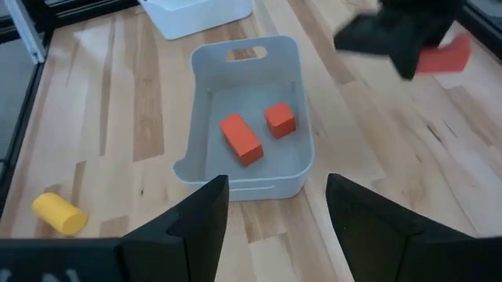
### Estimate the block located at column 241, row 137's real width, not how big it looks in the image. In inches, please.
Approximately 1.2 inches

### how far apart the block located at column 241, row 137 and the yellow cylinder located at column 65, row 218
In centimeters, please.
Approximately 22.4 centimeters

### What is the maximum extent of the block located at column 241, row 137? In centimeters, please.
Approximately 6.6 centimeters

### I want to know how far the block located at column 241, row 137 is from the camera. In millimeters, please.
Approximately 309 millimeters

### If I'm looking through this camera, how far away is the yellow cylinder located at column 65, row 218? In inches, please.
Approximately 11.4 inches

